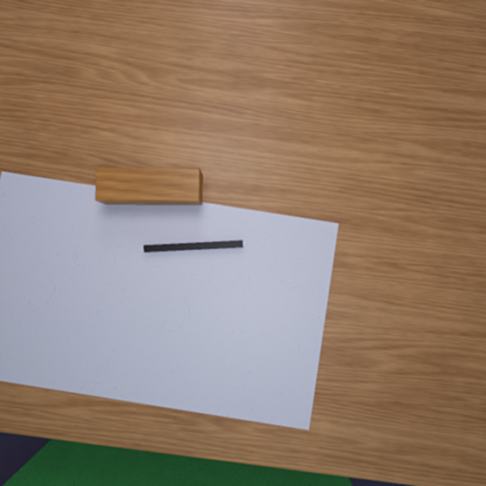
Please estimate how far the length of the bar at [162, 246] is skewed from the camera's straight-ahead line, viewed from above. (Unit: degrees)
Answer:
89 deg
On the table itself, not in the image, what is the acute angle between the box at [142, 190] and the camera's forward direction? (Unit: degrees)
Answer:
88 deg
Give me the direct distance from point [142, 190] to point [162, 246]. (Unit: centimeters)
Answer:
6.8cm
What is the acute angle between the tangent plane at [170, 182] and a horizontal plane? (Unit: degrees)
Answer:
0 deg
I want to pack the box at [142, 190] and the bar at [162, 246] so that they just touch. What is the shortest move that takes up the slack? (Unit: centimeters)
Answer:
4.4cm
